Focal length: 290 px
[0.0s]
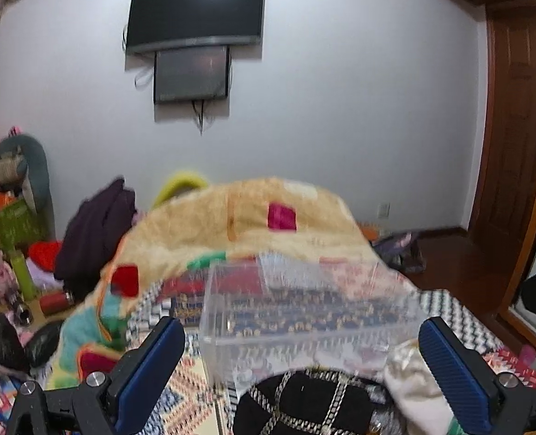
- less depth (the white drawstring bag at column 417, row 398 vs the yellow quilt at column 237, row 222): The white drawstring bag
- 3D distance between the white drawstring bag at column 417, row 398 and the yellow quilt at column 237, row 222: 65 cm
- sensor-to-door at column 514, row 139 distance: 137 cm
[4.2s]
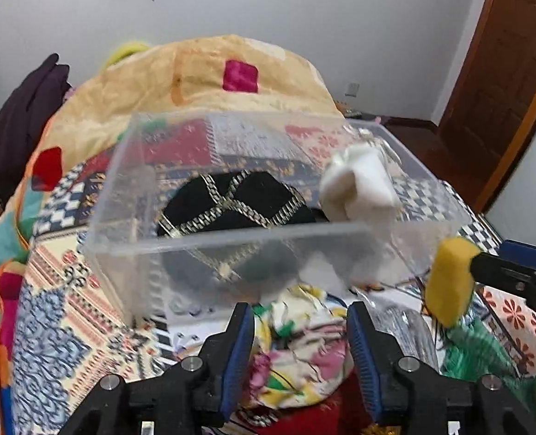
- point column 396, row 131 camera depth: 186 cm
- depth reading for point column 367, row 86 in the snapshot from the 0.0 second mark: 153 cm
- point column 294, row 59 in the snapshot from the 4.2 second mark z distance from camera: 70 cm
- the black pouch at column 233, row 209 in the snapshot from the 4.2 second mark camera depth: 20 cm
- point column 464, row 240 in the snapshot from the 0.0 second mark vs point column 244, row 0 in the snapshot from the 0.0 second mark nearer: Point column 244, row 0 in the snapshot from the 0.0 second mark
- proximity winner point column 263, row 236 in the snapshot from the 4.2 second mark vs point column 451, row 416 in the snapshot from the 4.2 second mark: Point column 451, row 416 in the snapshot from the 4.2 second mark
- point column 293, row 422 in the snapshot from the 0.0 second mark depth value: 18 cm
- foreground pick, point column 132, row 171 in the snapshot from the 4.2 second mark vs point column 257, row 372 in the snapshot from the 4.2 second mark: Point column 257, row 372 in the snapshot from the 4.2 second mark
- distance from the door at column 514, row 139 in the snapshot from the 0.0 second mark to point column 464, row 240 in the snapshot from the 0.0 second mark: 97 cm
